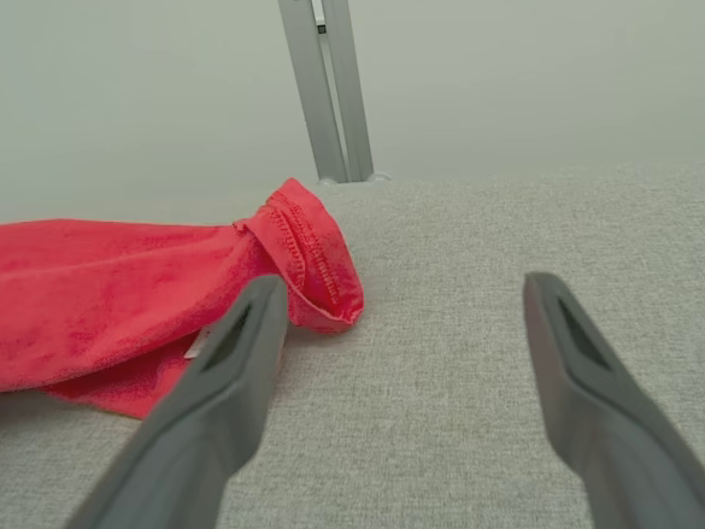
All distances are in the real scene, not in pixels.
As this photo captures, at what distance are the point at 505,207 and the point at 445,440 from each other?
0.643 feet

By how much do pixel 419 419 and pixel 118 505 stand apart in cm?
18.8

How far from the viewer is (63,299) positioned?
27.7cm

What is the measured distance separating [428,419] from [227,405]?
17.3cm

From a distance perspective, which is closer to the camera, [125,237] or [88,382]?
[88,382]

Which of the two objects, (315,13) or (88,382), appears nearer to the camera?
(88,382)

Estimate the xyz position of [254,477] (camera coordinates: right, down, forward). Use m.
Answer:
(-0.037, 0.082, 0.234)

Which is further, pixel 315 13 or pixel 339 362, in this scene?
pixel 315 13

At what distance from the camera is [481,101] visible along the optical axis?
0.70 m

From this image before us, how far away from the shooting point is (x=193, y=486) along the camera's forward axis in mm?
71

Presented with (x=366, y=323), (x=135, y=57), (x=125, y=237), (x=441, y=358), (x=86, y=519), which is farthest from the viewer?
(x=135, y=57)

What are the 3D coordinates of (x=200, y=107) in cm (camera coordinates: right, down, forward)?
(-19.4, -20.1, 76.5)

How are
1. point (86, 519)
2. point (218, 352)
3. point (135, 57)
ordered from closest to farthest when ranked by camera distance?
point (86, 519) < point (218, 352) < point (135, 57)

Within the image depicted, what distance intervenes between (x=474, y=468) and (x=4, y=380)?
195 millimetres

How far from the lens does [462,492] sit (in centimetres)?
21.3

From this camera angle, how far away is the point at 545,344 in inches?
3.67

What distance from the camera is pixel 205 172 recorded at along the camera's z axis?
814 mm

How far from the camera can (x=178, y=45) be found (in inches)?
28.50

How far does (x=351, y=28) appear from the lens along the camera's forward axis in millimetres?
681

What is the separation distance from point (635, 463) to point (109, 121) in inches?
32.86

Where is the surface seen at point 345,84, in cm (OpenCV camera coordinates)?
(-0.9, -22.0, 72.2)

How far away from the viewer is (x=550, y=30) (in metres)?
0.65

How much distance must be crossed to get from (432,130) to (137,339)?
0.54m
